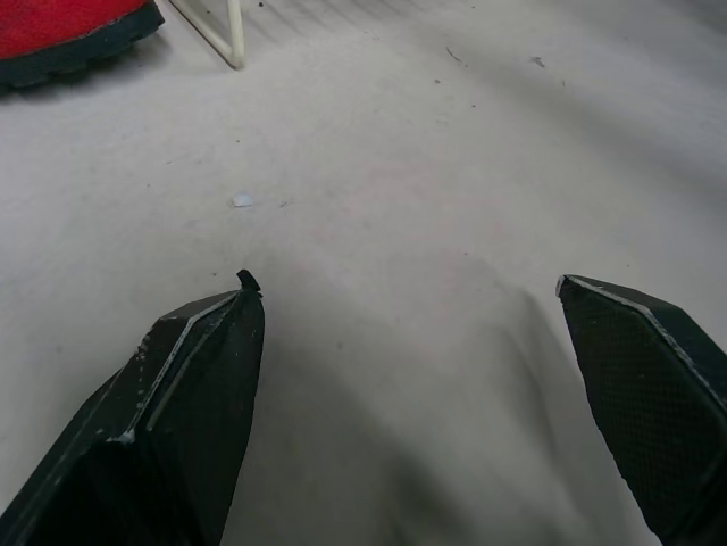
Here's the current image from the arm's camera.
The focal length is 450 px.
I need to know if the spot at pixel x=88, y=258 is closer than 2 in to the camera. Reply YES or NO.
NO

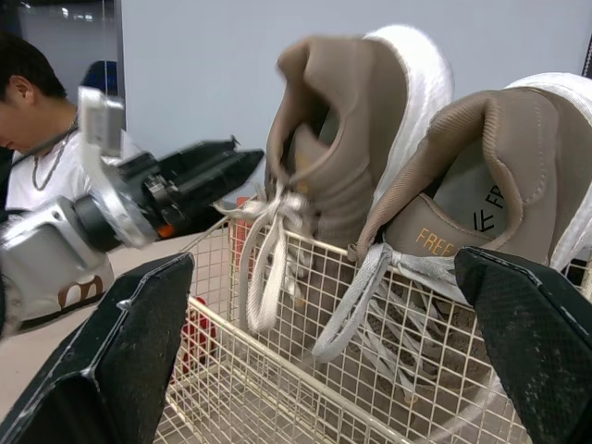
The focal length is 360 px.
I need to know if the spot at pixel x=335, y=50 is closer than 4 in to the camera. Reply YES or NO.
NO

